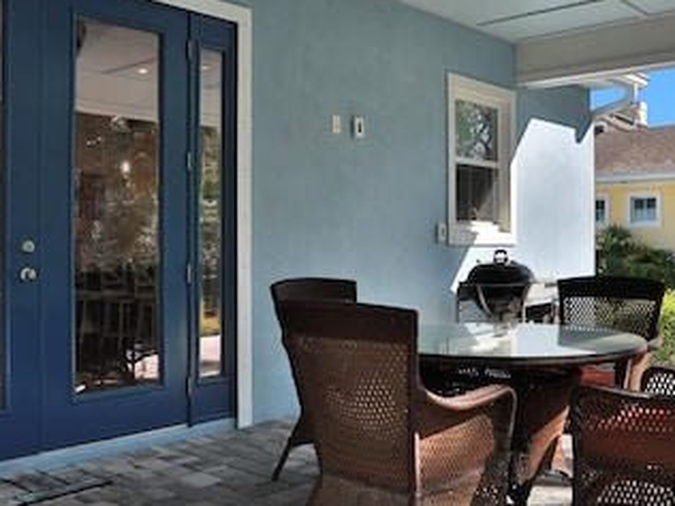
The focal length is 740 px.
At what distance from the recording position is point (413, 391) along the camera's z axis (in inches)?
93.2

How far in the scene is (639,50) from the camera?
630cm

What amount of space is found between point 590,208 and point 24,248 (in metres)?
6.50

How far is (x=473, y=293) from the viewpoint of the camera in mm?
5860

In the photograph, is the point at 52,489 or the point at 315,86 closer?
the point at 52,489

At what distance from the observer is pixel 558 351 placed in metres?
2.91

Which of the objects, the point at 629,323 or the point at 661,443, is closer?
the point at 661,443

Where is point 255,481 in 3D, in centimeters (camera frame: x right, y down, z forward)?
(-40, 113, 367)

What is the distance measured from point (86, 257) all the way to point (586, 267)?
5.95 m

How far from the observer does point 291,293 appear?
12.7 ft

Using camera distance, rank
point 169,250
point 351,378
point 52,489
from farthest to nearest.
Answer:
point 169,250 > point 52,489 > point 351,378

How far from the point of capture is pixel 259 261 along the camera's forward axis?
15.8 feet

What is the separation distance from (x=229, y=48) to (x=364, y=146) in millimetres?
1337

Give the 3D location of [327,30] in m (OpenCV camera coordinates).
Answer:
(-0.07, -1.59, 5.28)

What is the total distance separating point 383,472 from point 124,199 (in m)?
2.41

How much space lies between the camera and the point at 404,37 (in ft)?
19.4

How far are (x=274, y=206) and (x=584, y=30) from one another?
3.57 m

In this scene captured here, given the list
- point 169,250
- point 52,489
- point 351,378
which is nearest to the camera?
point 351,378

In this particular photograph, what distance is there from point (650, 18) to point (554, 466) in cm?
447

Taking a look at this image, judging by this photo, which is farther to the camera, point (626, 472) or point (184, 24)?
point (184, 24)

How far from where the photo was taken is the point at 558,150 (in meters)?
7.91

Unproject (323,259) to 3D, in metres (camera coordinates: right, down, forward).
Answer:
(-0.09, 0.04, 5.25)

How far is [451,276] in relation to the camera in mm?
6420
